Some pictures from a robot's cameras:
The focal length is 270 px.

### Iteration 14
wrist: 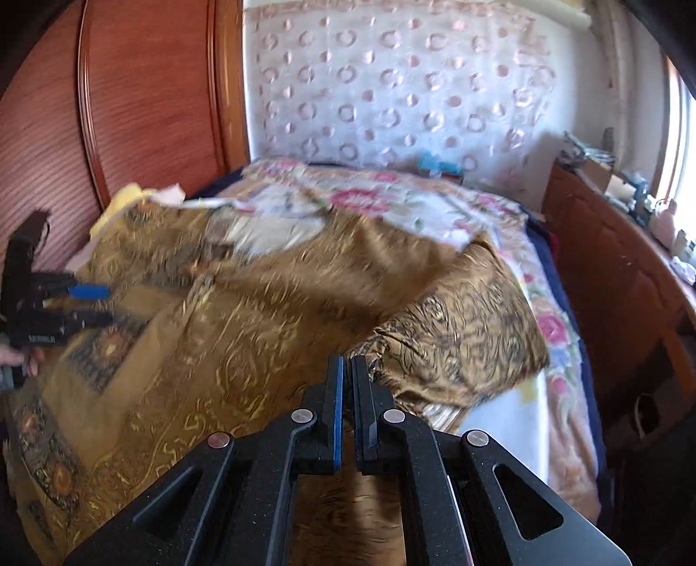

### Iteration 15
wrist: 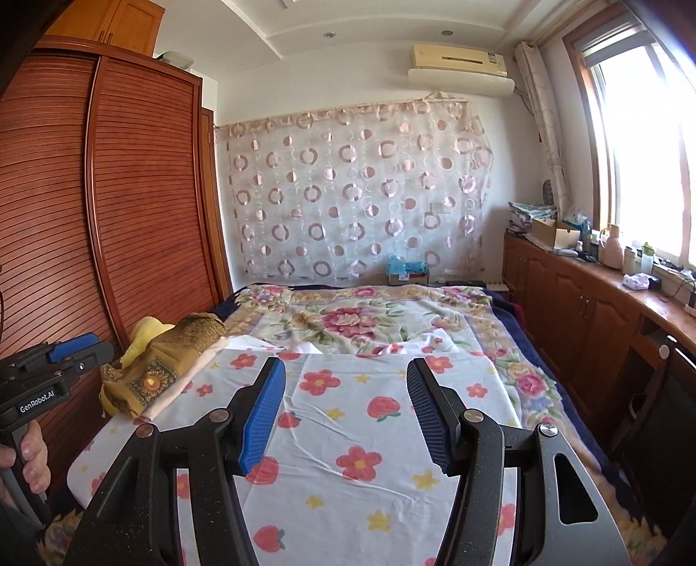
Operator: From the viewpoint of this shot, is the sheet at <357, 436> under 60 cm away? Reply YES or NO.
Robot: YES.
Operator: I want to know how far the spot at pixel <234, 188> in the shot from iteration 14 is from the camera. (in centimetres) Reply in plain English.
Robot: Its depth is about 104.9 cm.
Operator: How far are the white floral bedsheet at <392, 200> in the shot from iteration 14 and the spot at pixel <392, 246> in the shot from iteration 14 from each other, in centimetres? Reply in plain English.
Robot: I'd say 83.9 cm.
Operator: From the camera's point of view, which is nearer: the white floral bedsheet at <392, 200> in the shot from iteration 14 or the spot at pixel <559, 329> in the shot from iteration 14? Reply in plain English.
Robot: The spot at pixel <559, 329> in the shot from iteration 14, by the look of it.
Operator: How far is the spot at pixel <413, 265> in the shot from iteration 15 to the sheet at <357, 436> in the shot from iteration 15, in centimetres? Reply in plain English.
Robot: Estimated: 183.4 cm.
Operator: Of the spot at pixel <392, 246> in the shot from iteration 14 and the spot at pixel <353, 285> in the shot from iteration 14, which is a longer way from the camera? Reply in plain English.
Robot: Looks like the spot at pixel <392, 246> in the shot from iteration 14.
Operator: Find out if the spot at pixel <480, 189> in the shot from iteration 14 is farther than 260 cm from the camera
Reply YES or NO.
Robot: NO.
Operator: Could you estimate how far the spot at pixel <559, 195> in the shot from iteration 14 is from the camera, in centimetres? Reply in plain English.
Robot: I'd say 130.0 cm.
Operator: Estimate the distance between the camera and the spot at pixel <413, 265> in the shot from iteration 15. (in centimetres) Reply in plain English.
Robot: The spot at pixel <413, 265> in the shot from iteration 15 sits about 203.5 cm away.
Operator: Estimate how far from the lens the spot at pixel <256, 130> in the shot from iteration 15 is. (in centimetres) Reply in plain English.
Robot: Depth: 182.7 cm.
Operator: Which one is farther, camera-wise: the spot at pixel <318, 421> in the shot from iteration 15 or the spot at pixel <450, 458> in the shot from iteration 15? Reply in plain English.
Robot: The spot at pixel <318, 421> in the shot from iteration 15 is further.
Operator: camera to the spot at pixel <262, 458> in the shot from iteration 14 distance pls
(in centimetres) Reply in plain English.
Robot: Looks like 5.7 cm.
